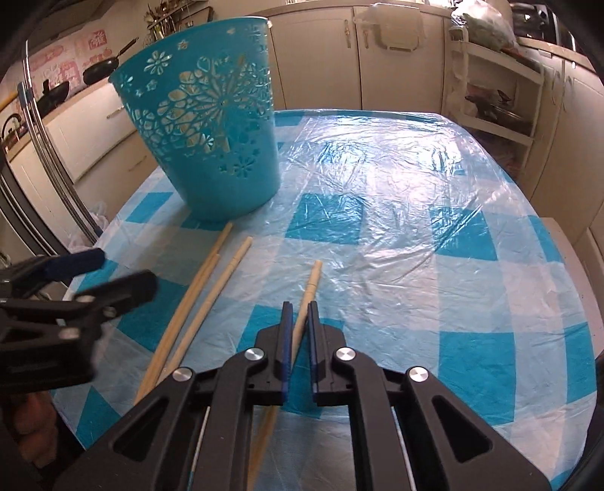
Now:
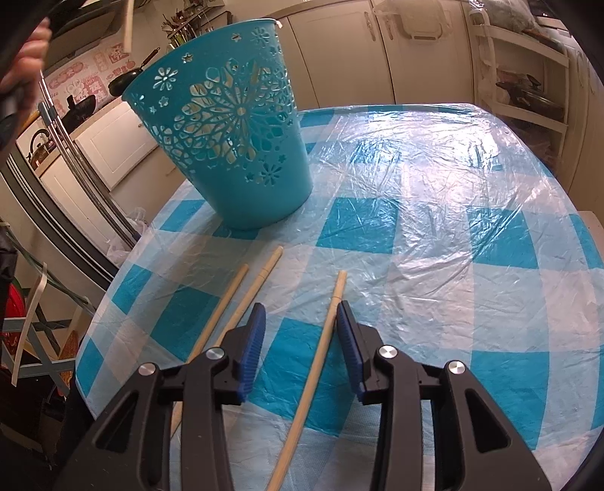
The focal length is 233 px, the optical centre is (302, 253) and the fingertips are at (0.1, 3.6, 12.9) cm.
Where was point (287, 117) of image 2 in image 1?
[265, 113]
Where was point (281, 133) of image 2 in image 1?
[258, 127]
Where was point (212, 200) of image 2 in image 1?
[183, 191]
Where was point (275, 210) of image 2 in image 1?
[245, 202]
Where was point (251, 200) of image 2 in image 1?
[223, 191]
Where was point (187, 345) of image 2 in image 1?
[156, 335]
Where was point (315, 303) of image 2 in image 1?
[286, 290]
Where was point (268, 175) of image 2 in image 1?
[242, 168]
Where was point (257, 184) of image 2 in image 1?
[230, 175]
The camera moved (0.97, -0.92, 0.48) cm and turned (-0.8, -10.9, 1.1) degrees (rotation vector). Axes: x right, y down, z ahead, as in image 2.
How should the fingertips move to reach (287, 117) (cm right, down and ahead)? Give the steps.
Same point in image 1: (265, 113)
Lens distortion: too large to triangulate
Depth by eye ≈ 14.9 cm
Right of the camera ≈ -1.0 cm
Down from the camera ≈ -9.9 cm
From the fingertips = (right, down, depth) - fingertips = (-1.0, -9.9, 14.9) - (0.1, 3.6, 12.9) = (-1.1, -13.5, 2.0) cm
Between the fingers? no
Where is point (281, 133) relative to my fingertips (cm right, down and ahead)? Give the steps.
Same point in image 1: (258, 127)
Lens distortion: too large to triangulate
Depth by eye ≈ 15.1 cm
Right of the camera ≈ -1.5 cm
Down from the camera ≈ -8.6 cm
From the fingertips = (right, down, depth) - fingertips = (-1.5, -8.6, 15.1) - (0.1, 3.6, 12.9) = (-1.6, -12.2, 2.2) cm
Between the fingers? no
